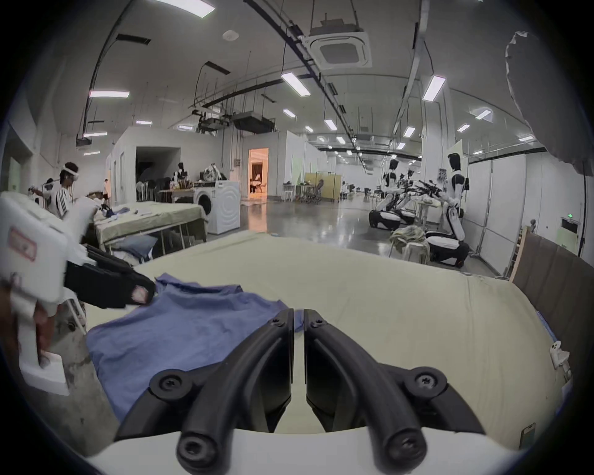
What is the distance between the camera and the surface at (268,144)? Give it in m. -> 6.955 meters
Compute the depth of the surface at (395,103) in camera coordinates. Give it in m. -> 5.315 meters
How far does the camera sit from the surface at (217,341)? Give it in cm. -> 34.5 centimeters
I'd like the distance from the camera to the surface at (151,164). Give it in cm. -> 557.7 centimeters
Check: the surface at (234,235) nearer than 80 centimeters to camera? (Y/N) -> N
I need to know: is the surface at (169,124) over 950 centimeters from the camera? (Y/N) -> N
